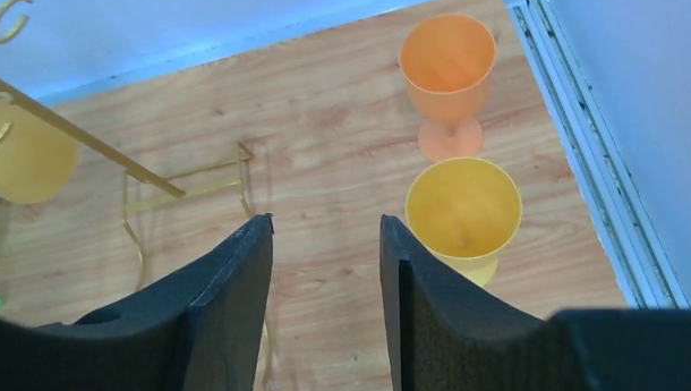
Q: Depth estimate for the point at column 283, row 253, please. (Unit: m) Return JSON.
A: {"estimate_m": 0.559}
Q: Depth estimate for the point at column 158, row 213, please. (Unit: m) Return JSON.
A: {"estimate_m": 0.610}
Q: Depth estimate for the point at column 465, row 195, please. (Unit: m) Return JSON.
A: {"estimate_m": 0.429}
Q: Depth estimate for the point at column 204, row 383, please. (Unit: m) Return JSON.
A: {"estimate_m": 0.079}
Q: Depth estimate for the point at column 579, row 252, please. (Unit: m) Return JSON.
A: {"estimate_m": 0.494}
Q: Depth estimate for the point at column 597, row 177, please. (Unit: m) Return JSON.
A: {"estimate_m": 0.548}
